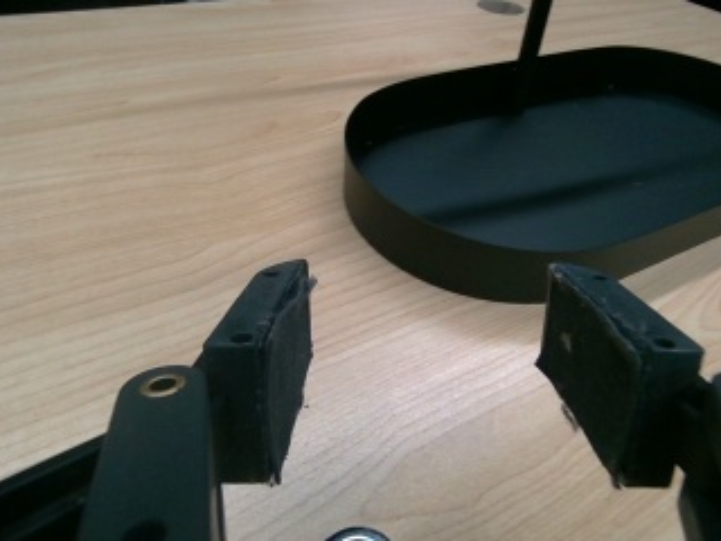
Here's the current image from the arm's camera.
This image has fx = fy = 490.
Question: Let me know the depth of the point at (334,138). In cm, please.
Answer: Depth: 28.9 cm.

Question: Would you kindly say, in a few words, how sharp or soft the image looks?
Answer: Slightly soft and a little grainy.

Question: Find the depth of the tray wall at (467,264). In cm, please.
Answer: Estimated at 19.0 cm.

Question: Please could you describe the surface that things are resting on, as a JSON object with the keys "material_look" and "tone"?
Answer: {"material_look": "wood grain", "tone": "light"}

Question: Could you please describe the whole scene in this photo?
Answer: A black tray with rounded ends and a raised rim sits on a light wood-grain surface, with a thin dark post rising from it. In the foreground, the two dark jaws of a gripper are open, with nothing held between them. The tray appears empty and runs out of view on the right.

